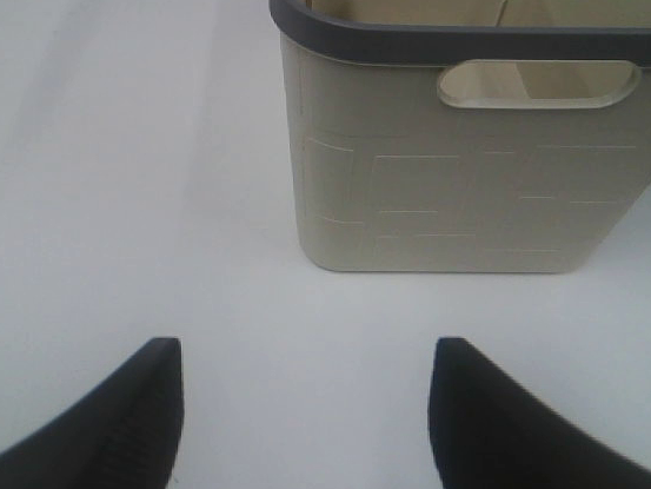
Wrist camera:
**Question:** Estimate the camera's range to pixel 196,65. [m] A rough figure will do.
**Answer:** 0.50 m

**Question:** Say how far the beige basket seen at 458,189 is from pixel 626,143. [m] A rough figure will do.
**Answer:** 0.08 m

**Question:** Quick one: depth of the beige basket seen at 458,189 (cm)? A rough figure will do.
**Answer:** 30 cm

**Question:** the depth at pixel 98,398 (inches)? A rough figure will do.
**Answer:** 4 in

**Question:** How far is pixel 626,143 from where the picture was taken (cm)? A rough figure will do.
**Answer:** 27 cm

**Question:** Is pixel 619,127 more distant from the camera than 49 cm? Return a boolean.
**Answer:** false

